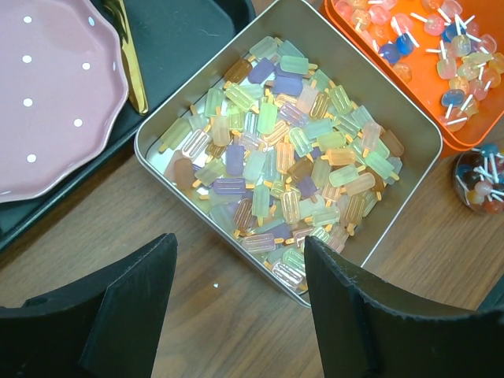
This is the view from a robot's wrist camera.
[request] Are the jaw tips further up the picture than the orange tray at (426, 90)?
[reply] No.
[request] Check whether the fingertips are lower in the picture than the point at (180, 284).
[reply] No.
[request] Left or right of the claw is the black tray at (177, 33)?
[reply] Left.
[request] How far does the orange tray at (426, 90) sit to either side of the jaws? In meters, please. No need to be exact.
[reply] Right 0.19 metres.
